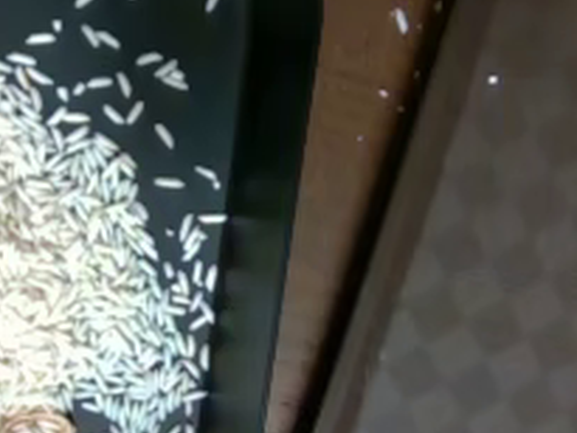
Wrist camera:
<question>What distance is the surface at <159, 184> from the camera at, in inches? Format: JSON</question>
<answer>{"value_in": 8.9}</answer>
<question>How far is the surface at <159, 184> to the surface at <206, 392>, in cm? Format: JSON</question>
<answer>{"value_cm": 5.6}</answer>
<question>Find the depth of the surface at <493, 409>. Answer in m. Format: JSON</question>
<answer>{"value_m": 0.252}</answer>
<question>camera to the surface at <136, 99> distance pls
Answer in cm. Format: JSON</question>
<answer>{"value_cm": 22.2}</answer>
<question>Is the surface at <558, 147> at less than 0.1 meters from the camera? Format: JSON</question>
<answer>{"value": false}</answer>
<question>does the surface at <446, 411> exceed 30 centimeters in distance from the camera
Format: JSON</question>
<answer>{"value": false}</answer>
